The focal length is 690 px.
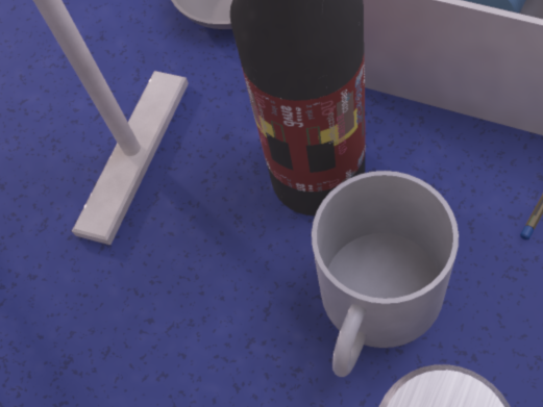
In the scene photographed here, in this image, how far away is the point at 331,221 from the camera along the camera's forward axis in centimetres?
46.0

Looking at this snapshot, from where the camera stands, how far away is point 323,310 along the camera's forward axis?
0.495 metres

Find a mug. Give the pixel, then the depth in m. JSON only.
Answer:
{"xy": [383, 259], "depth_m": 0.503}

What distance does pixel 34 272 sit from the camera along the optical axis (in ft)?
1.772

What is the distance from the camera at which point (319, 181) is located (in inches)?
19.05

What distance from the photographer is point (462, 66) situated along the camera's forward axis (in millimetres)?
509

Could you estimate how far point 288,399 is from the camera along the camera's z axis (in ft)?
1.539

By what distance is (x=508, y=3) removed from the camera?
0.528m

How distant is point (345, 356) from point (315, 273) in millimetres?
111

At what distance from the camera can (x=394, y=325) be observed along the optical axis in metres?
0.433

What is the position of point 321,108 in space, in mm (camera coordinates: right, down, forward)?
(30, -57, 409)

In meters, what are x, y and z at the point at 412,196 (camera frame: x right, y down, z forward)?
(0.094, -0.005, 0.449)
